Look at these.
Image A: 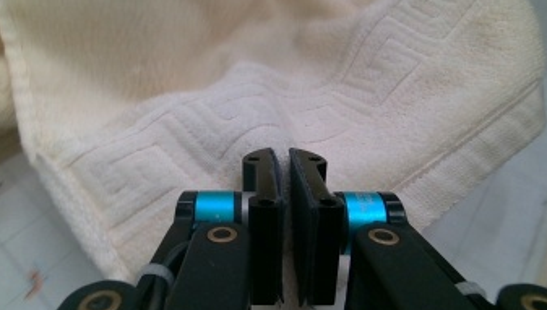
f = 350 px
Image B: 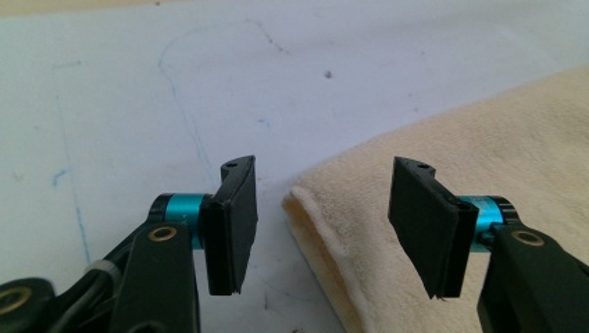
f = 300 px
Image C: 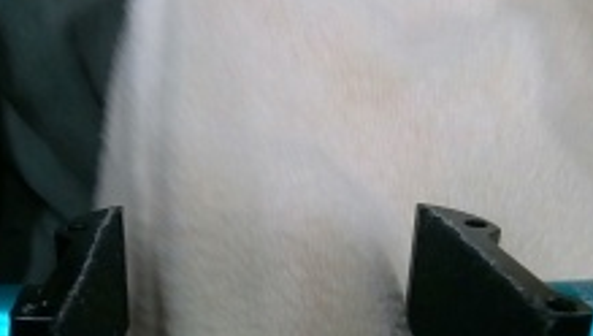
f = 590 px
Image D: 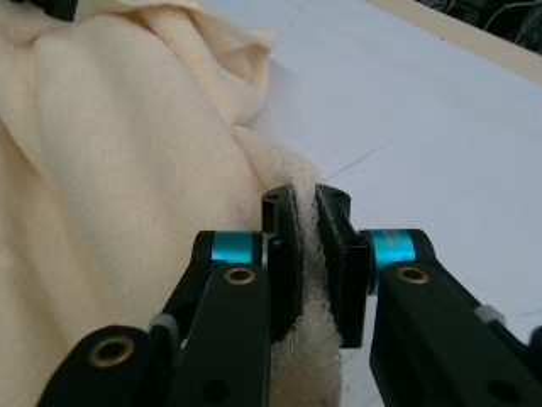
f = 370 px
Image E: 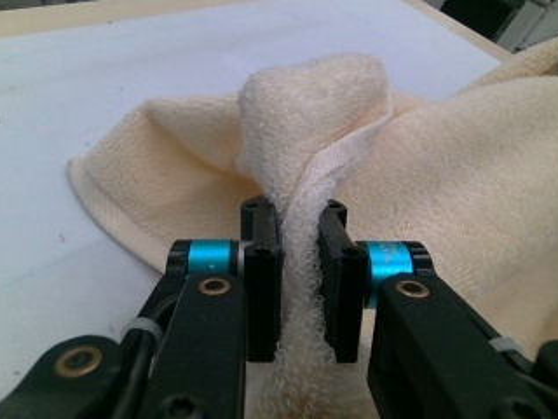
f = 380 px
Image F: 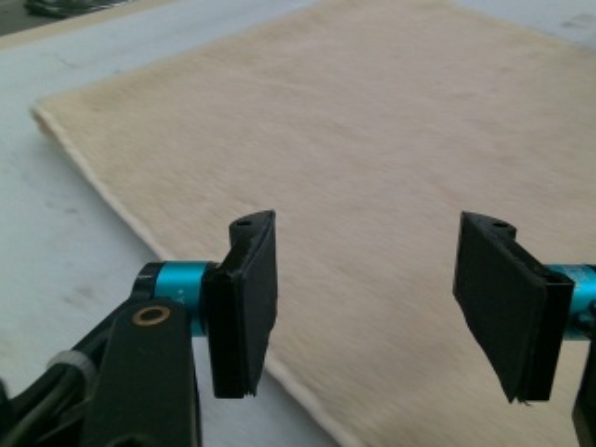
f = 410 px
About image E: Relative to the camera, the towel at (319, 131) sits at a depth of 5.0 inches.
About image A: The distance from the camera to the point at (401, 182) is 4.5 inches.
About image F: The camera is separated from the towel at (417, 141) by 9.8 inches.
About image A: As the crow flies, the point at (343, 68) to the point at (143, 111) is 3.7 inches.
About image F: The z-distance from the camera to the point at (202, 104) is 11.0 inches.
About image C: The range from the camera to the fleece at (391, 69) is 6.0 inches.
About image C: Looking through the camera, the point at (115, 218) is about 4.0 inches away.
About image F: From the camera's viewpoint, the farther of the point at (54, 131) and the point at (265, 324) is the point at (54, 131).
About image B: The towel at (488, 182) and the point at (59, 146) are 8.5 inches apart.
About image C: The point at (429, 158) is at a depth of 5.5 inches.
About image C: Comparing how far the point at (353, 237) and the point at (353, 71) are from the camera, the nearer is the point at (353, 237).
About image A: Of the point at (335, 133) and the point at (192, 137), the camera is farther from the point at (335, 133).
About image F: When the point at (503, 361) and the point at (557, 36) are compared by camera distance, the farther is the point at (557, 36).
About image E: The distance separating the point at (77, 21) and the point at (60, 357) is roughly 13.8 inches.
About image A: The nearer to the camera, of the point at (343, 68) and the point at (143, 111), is the point at (143, 111).
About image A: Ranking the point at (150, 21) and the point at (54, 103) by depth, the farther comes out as the point at (150, 21).
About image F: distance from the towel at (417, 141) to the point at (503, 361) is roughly 7.6 inches
